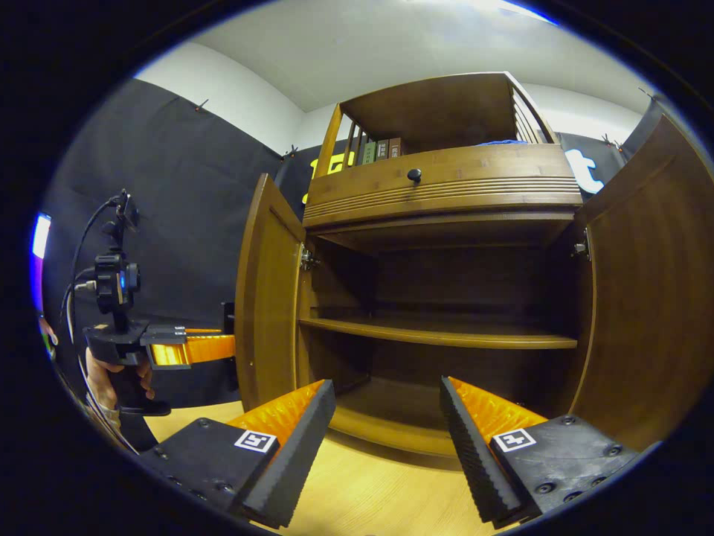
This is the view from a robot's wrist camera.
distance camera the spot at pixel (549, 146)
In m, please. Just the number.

0.269

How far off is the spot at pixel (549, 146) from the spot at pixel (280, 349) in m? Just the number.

0.663

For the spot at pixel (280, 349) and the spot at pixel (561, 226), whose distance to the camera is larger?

spot at pixel (280, 349)

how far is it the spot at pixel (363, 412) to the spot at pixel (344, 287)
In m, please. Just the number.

0.391

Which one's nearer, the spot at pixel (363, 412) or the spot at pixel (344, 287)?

spot at pixel (363, 412)

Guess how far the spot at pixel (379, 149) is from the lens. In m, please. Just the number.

0.758

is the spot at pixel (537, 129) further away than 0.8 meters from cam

No.

